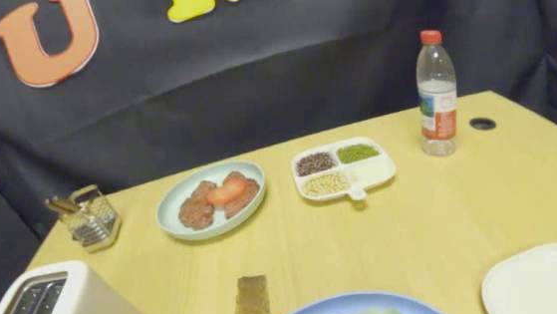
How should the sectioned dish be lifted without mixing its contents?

Keep it level and move slowly

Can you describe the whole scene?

A light wooden table stands in front of a dark cloth backdrop with colourful shapes on it. On the table are a plate of reddish-brown food, a divided white dish with small grains, a clear bottle and a small metal basket holding utensils. Part of a white appliance and parts of two more plates show along the near edge.

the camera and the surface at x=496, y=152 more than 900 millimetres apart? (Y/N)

N

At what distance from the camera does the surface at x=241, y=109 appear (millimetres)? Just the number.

796

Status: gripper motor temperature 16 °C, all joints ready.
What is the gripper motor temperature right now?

16 °C

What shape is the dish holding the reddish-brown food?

Oval

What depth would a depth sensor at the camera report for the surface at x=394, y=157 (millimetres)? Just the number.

561

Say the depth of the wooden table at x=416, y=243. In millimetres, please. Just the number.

353

